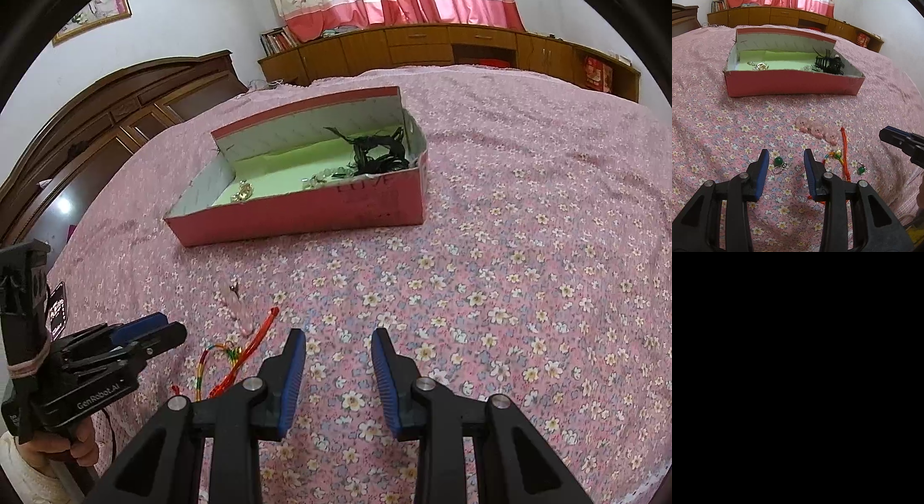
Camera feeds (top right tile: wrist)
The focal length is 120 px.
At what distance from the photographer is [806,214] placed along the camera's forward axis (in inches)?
3.99

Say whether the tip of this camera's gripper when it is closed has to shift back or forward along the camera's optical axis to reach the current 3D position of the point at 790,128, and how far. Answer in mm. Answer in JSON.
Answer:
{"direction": "forward", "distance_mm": 30}

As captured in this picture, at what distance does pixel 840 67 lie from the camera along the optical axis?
0.268m

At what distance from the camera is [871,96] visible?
0.863 ft

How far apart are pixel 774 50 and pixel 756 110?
194 millimetres

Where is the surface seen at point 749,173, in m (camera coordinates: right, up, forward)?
(-0.034, -0.035, 0.076)

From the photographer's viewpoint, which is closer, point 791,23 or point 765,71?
point 765,71

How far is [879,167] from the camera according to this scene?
0.147 meters

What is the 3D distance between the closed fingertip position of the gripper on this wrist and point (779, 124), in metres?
0.047

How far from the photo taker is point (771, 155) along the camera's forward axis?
13.4 centimetres

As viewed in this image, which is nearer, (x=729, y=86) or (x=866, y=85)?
(x=729, y=86)

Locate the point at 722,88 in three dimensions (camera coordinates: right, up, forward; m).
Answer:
(-0.130, 0.065, 0.168)

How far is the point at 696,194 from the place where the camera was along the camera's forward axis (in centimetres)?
4.5

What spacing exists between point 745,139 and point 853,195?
0.130 meters

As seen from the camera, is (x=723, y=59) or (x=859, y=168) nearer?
(x=859, y=168)

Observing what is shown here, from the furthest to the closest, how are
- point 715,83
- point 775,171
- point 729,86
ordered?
point 715,83, point 729,86, point 775,171

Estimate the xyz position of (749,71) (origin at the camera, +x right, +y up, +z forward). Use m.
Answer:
(-0.062, 0.072, 0.136)

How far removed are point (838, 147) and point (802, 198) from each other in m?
0.084

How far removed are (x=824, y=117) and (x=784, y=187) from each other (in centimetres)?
11.8

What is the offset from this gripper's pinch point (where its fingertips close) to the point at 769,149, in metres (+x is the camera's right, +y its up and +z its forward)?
(-0.020, 0.004, 0.007)

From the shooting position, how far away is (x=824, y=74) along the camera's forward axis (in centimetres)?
17.4

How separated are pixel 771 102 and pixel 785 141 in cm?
6.7

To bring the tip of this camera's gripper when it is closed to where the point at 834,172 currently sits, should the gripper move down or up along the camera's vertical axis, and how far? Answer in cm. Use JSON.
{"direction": "down", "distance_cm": 2.6}

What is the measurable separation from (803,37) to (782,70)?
0.186m

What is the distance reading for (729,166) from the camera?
11.0 centimetres

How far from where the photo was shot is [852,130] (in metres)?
0.178

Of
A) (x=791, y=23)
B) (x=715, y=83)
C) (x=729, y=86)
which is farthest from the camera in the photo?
(x=791, y=23)
